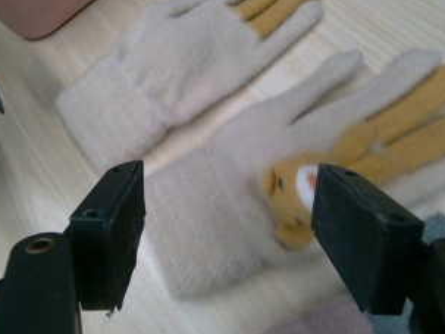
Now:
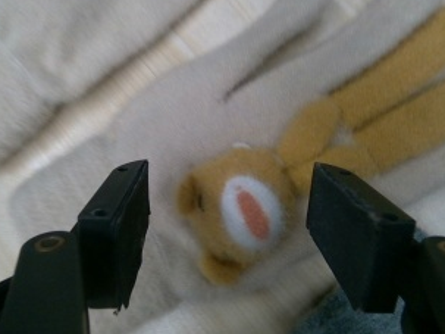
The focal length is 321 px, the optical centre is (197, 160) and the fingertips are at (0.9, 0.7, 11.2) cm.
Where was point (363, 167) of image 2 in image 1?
[394, 167]
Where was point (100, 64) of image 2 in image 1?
[202, 101]
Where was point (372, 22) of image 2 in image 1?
[392, 76]
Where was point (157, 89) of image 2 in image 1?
[243, 117]
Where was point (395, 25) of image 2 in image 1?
[409, 77]
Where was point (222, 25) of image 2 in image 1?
[285, 79]
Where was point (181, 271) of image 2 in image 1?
[264, 238]
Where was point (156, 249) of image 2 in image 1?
[244, 222]
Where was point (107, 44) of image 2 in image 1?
[207, 89]
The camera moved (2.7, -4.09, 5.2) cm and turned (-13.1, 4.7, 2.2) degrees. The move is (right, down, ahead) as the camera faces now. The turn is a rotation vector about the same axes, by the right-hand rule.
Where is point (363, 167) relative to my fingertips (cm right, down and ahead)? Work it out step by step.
Same point in image 1: (394, 167)
Lens distortion: small
With the camera's turn undone = (394, 167) rotated by (13.1, -4.7, -2.2) degrees = (362, 87)
Shift in y = 87 - 167 = -80 px
Pixels from centre = 87 - 160 = -73 px
Depth = (focal length × move down - pixels from centre × move ahead) / shift = (321 × (-4.09) - (-73) × 5.2) / (-80) = (-1312.89 - (-379.6)) / (-80) = -933.29 / (-80) = 11.7 cm
Right of the camera = (x - centre x) × depth / focal length = (363 - 197) × 11.7 / 321 = 6.1 cm
Down from the camera = (y - centre y) × depth / focal length = (167 - 160) × 11.7 / 321 = 0.3 cm
From the fingertips = (right, down, depth) - fingertips = (6.1, 0.3, 11.7) - (0.9, 0.7, 11.2) = (5.2, -0.4, 0.5) cm
Would the fingertips close on that exact spot? no
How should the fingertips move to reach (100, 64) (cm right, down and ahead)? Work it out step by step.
Same point in image 1: (202, 101)
Lens distortion: small
With the camera's turn undone = (202, 101) rotated by (13.1, -4.7, -2.2) degrees = (171, 20)
Shift in x = 171 - 100 = 71 px
Pixels from centre = 171 - 197 = -26 px
Depth = (focal length × move right - pixels from centre × move ahead) / shift = (321 × 2.7 - (-26) × 5.2) / 71 = (866.7 - (-135.2)) / 71 = 1001.9 / 71 = 14.1 cm
Right of the camera = (x - centre x) × depth / focal length = (100 - 197) × 14.1 / 321 = -4.3 cm
Down from the camera = (y - centre y) × depth / focal length = (64 - 160) × 14.1 / 321 = -4.2 cm
From the fingertips = (right, down, depth) - fingertips = (-4.3, -4.2, 14.1) - (0.9, 0.7, 11.2) = (-5.2, -4.9, 2.9) cm
Would the fingertips close on that exact spot? no
